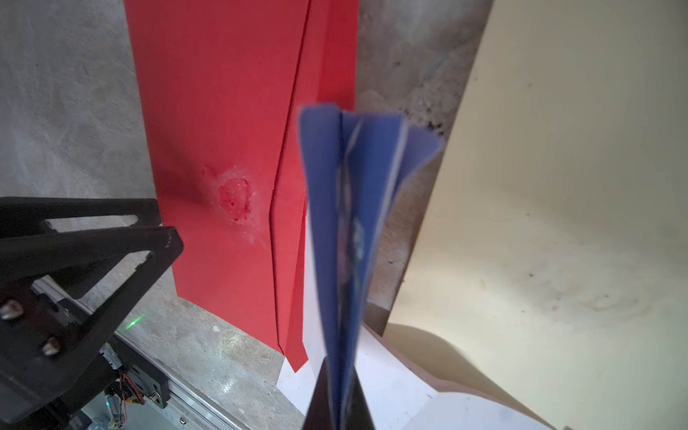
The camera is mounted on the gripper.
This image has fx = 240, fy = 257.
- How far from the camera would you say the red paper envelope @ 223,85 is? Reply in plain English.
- The red paper envelope @ 223,85 sits 11.6 centimetres from the camera.
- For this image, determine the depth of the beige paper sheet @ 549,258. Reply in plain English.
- The range from the camera to the beige paper sheet @ 549,258 is 9.1 centimetres.
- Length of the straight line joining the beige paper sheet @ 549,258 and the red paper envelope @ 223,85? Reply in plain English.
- The vector from the beige paper sheet @ 549,258 to the red paper envelope @ 223,85 has a length of 15.7 centimetres.
